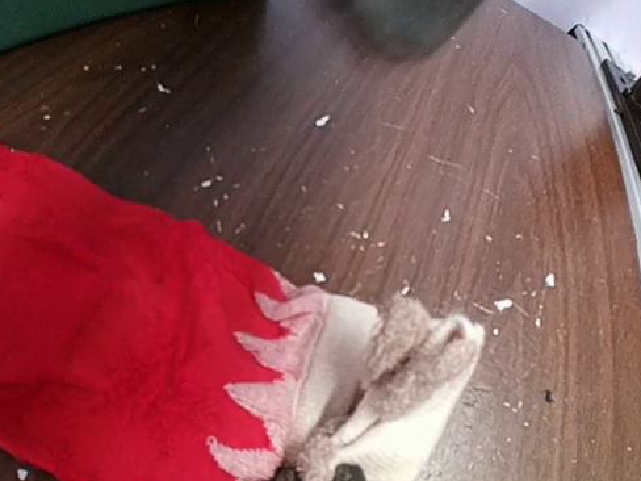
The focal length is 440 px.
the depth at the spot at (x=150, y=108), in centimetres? Approximately 15.9 centimetres.
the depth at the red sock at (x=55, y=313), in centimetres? Approximately 8.2 centimetres.
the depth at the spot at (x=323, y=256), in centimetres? Approximately 14.2 centimetres.
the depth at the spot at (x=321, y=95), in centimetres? Approximately 19.2 centimetres.
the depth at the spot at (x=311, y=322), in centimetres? Approximately 10.6 centimetres.
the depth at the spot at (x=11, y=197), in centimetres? Approximately 10.7 centimetres.
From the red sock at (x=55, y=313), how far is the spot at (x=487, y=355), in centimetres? Close to 12.8 centimetres.
